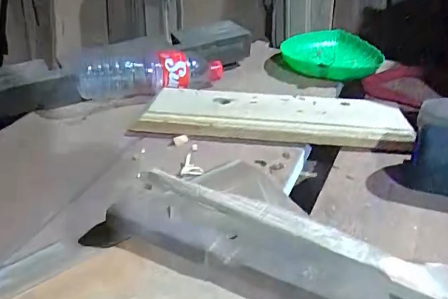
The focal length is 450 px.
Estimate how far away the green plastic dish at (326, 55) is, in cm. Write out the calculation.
Endpoints: (281, 55), (383, 55)
Real size ≈ 18.9 cm
Size in pixels = 383 − 281 = 102 px
Distance = focal length × real size ÷ size in pixels = 450 × 18.9 ÷ 102 = 83.4 cm
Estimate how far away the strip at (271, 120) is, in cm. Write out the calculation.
Endpoints: (141, 114), (415, 132)
Real size ≈ 38.5 cm
Size in pixels = √((415 − 141)² + (132 − 114)²) = 275 px
Distance = focal length × real size ÷ size in pixels = 450 × 38.5 ÷ 275 = 63.0 cm
